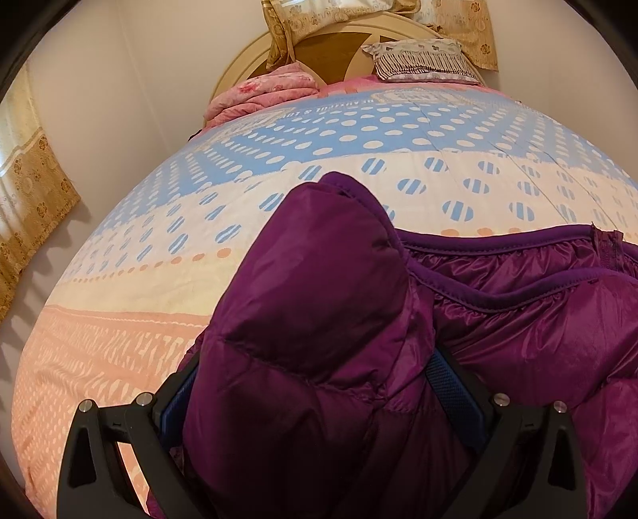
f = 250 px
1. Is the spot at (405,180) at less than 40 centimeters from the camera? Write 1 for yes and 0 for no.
1
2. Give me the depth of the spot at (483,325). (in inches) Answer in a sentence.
Seen from the camera, the spot at (483,325) lies at a depth of 3.9 inches.
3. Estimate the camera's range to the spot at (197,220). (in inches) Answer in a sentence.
The spot at (197,220) lies at roughly 10.9 inches from the camera.
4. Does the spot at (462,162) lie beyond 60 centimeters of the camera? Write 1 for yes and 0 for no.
0
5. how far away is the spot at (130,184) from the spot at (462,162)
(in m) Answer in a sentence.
The spot at (130,184) lies at a distance from the spot at (462,162) of about 1.990 meters.
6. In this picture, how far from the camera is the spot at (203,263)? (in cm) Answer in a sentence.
Seen from the camera, the spot at (203,263) lies at a depth of 21.4 centimeters.
